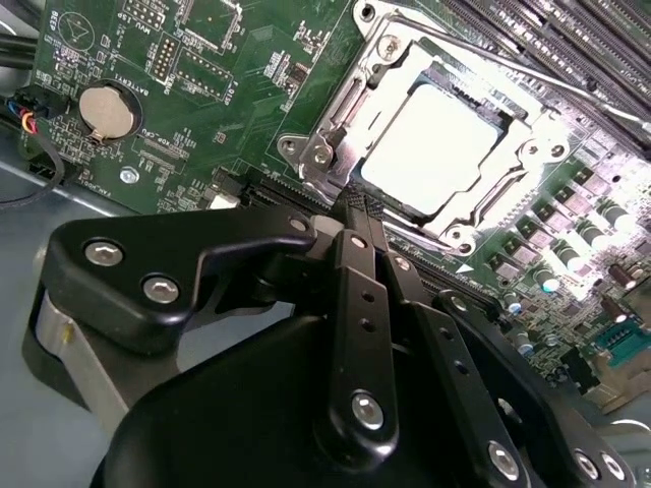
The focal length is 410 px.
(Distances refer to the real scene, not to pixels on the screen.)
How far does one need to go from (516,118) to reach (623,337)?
143 mm

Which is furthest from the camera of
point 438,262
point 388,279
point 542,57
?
point 438,262

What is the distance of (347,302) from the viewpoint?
8.6 cm

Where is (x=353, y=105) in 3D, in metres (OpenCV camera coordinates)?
(0.011, -0.051, 0.149)

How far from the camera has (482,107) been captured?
150 millimetres

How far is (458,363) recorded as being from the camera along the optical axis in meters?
0.084

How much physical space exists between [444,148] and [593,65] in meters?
0.059

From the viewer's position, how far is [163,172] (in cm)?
17.0

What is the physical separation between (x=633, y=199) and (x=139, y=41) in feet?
0.692

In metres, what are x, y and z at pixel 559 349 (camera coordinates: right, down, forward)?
(0.133, 0.061, 0.226)

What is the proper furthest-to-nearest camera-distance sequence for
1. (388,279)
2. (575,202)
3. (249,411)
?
(575,202) > (388,279) > (249,411)

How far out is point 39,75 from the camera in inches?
5.90

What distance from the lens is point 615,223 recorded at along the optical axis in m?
0.172

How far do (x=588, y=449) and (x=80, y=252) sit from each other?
10.4 centimetres

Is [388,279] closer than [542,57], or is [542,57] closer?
[388,279]

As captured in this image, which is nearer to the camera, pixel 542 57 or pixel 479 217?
pixel 542 57

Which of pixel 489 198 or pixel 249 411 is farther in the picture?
pixel 489 198

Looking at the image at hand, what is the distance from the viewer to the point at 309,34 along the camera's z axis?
0.464 feet

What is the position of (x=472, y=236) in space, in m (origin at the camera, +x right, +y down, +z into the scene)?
(0.069, -0.003, 0.186)

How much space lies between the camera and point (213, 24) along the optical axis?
140 mm

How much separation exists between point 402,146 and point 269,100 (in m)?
0.054

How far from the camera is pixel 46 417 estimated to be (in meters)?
0.246

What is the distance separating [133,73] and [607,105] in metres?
0.179
